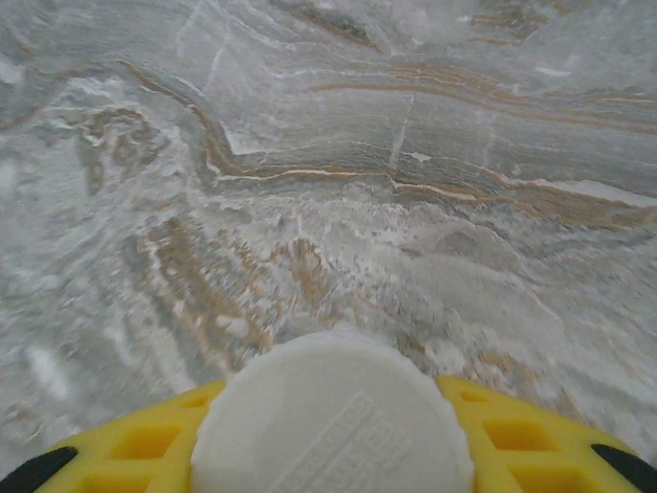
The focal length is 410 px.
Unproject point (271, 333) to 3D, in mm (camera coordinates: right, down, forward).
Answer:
(-25, 39, 183)

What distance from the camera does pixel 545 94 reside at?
0.183 m

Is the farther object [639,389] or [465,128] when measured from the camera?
[465,128]

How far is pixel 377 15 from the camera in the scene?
0.674ft

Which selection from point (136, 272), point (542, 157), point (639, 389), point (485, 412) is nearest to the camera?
point (485, 412)

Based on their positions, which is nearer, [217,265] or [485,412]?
[485,412]

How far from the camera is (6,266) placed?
213 mm

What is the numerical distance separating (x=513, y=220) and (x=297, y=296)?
0.100m

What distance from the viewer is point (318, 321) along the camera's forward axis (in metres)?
0.180

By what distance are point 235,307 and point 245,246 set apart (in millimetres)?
29

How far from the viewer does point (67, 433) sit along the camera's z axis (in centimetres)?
19.0

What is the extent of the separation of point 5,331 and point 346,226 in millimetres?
181

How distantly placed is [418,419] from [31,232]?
232 mm

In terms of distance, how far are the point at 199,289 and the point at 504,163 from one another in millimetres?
150

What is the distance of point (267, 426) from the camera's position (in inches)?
2.43

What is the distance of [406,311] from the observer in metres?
0.175

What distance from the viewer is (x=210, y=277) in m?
0.193

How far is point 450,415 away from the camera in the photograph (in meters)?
0.063

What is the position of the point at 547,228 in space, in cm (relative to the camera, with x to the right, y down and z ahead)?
(9.2, -0.7, 17.2)

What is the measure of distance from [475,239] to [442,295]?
28 mm

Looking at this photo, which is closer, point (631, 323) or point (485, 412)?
point (485, 412)

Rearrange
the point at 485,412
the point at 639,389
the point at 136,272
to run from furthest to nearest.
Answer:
1. the point at 136,272
2. the point at 639,389
3. the point at 485,412

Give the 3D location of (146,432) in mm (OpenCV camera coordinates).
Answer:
(-30, 31, 67)
